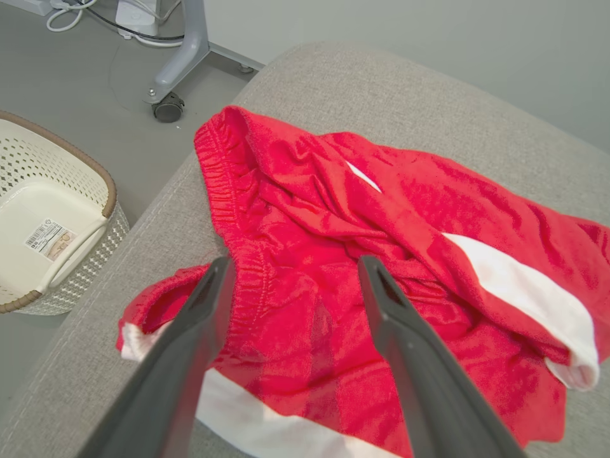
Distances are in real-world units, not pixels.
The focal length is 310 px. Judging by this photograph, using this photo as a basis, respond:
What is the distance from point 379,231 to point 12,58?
3.326ft

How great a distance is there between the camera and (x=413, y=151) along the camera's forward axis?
0.764ft

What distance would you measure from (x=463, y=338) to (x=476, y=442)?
0.12 metres

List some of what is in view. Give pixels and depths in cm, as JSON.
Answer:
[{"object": "caster", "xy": [171, 96], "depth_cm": 67.4}, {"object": "shorts", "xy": [329, 292], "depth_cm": 16.2}]

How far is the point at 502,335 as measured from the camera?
159mm

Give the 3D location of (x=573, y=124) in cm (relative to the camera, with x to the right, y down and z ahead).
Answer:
(45.6, -17.7, 52.2)

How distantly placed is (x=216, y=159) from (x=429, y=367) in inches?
6.73

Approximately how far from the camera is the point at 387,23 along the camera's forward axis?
519mm

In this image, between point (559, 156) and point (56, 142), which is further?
point (56, 142)

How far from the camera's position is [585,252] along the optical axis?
0.20 metres

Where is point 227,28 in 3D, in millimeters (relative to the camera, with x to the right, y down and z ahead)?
(-158, -410, 644)

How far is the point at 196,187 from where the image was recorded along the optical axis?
0.22 metres

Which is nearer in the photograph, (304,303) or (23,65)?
(304,303)

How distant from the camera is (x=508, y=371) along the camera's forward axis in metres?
0.16

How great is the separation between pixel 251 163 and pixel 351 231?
7.5 centimetres

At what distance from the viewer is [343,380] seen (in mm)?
150

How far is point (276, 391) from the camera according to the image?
14.6cm

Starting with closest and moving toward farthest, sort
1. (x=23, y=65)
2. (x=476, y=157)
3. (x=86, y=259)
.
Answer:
(x=476, y=157) → (x=86, y=259) → (x=23, y=65)
